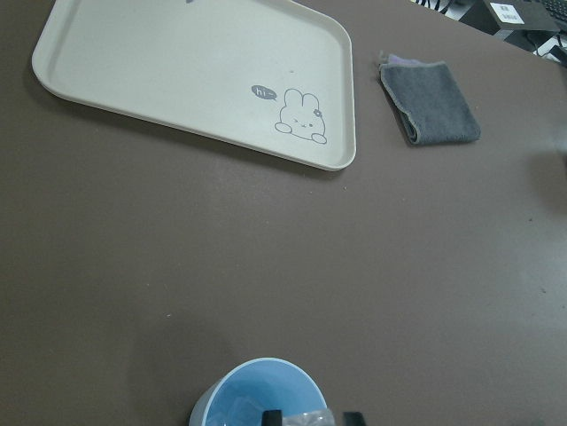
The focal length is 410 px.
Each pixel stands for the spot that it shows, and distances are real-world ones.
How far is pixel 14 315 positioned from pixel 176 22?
31.0cm

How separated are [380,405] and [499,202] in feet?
1.015

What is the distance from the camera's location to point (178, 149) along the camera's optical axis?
36.7cm

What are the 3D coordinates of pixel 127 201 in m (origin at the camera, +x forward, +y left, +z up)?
(0.330, 0.126, 0.012)

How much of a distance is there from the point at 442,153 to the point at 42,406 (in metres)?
0.473

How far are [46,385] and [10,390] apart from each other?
0.020 meters

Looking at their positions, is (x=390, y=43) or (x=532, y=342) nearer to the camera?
(x=532, y=342)

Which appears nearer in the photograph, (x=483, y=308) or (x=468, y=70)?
(x=483, y=308)

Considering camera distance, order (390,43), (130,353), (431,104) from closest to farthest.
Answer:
(130,353) → (431,104) → (390,43)

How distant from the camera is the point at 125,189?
333mm

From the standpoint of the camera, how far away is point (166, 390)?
288 mm

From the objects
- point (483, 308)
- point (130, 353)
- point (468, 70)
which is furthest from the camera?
point (468, 70)

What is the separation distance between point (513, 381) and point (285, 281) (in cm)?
26.1

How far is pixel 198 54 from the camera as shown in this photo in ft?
1.367

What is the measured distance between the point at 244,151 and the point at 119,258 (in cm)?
15.3

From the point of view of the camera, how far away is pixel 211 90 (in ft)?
1.329

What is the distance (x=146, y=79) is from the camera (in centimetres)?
38.0

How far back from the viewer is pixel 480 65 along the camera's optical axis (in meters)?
0.633

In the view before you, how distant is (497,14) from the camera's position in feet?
2.657

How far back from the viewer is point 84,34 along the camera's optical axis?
0.372 meters

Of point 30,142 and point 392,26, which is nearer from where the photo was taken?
point 30,142

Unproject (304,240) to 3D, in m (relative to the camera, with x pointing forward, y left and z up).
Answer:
(0.382, -0.019, -0.024)

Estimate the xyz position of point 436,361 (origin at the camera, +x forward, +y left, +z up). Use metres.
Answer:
(0.387, -0.143, -0.137)
